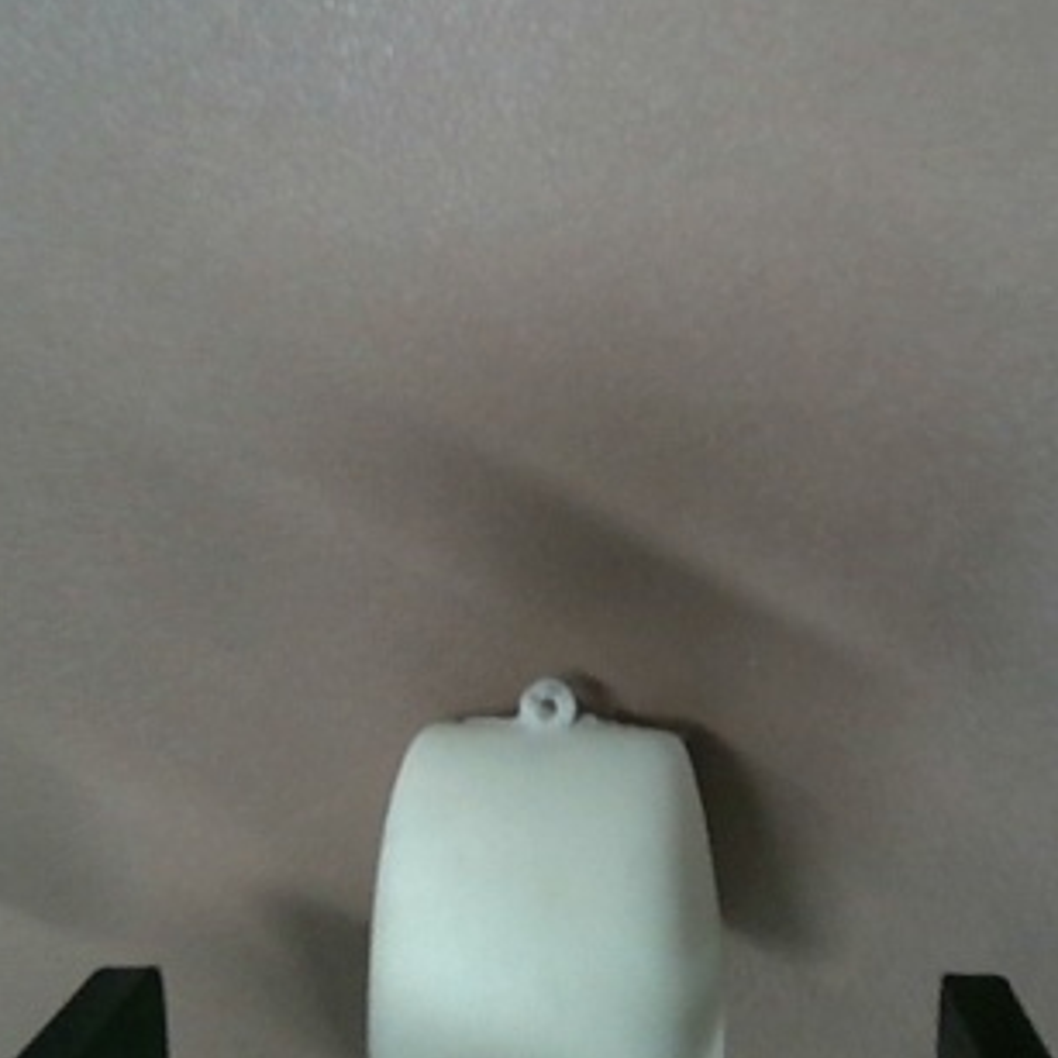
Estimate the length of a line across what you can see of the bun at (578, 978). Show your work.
Real size ≈ 3.6 cm
Opposite edges: (370, 978), (721, 978)
Size in pixels = 721 - 370 = 351 px
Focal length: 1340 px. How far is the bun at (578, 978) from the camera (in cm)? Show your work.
Depth = focal length × real size / size in pixels = 1340 × 3.6 / 351 = 13.7 cm
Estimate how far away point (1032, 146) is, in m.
0.140
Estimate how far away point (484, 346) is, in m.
0.147
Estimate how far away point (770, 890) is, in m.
0.164
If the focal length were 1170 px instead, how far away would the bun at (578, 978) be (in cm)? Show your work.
Depth = focal length × real size / size in pixels = 1170 × 3.6 / 351 = 12.0 cm
